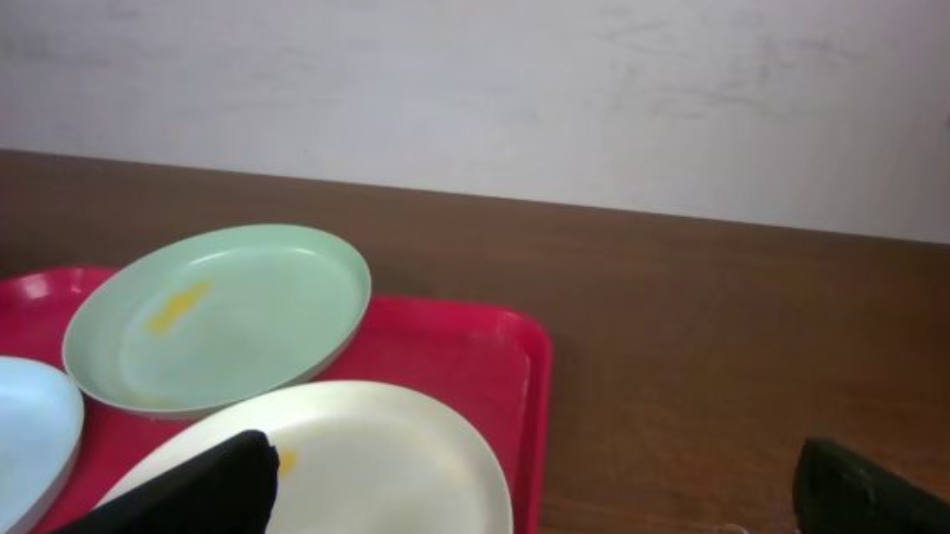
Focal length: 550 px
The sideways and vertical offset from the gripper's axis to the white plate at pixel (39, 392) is 28.6 cm to the left and 12.7 cm down.
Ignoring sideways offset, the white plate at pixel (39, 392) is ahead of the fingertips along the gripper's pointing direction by 17.9 cm.
